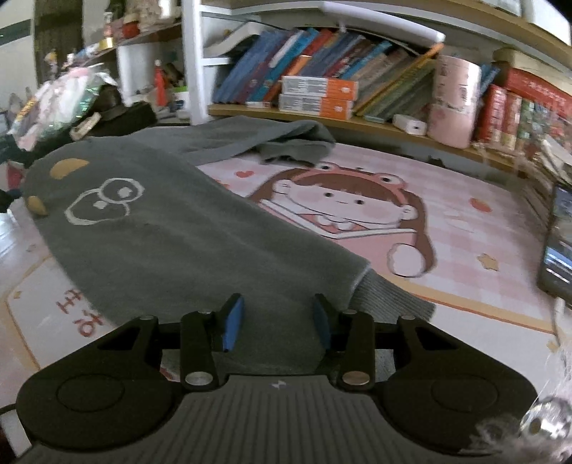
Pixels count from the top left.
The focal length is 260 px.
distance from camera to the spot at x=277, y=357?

Around 0.123 meters.

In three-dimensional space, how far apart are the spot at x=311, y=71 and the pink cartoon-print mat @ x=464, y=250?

The distance is about 0.460 meters.

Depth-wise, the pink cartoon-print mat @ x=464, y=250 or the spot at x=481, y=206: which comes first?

The pink cartoon-print mat @ x=464, y=250 is in front.

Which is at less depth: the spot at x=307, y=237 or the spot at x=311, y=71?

The spot at x=307, y=237 sits closer.

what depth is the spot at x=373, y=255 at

About 0.212 meters from the camera.

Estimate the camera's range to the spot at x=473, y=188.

Somewhere near 0.328 meters.

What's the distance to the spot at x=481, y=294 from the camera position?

0.167 meters from the camera.

